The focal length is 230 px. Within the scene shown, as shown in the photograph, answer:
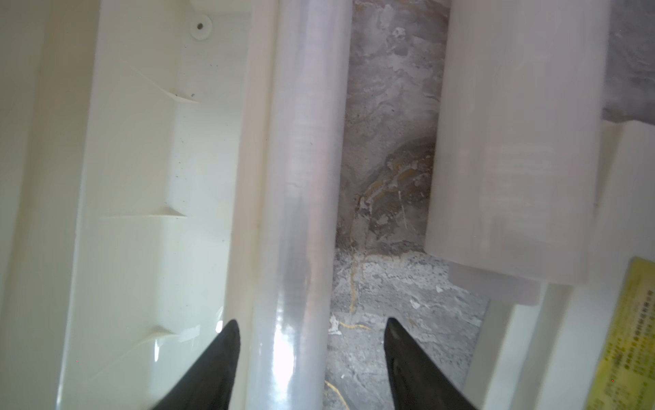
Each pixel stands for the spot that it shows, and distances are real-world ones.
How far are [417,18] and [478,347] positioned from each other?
0.728 feet

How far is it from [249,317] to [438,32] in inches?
8.70

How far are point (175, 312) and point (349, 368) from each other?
0.14 m

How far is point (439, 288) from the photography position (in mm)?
162

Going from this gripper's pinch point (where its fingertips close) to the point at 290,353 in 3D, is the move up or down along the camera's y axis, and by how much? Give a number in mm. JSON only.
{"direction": "down", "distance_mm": 26}

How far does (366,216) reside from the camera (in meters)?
0.17

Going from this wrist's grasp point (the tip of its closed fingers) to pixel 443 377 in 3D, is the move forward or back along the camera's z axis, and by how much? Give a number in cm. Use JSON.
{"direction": "back", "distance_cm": 3.0}

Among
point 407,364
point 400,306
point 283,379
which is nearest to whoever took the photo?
point 407,364

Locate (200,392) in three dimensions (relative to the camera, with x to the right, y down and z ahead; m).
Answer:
(-0.031, 0.049, 0.063)

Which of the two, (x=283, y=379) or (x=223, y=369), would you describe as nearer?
(x=223, y=369)

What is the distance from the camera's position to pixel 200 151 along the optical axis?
0.17 meters

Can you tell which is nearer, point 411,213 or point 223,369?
point 223,369

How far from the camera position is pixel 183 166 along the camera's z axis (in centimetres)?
17.5

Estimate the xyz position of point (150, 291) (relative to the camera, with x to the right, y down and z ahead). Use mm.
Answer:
(-129, 65, 180)

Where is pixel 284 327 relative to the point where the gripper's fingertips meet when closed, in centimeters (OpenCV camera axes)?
(-1.7, 1.3, 3.0)

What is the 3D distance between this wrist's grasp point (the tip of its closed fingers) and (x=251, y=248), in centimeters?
5.6

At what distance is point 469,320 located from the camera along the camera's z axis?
0.16m

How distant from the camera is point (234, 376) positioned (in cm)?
8.7

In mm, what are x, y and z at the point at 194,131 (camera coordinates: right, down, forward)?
(-92, -51, 176)

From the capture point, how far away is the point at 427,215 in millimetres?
165

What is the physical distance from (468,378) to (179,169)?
250mm

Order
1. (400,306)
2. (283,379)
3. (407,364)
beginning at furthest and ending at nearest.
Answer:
(400,306) > (283,379) > (407,364)

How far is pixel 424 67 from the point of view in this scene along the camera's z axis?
16.7cm

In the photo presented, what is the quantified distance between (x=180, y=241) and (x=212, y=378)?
12.7cm

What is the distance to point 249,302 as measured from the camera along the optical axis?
0.428ft
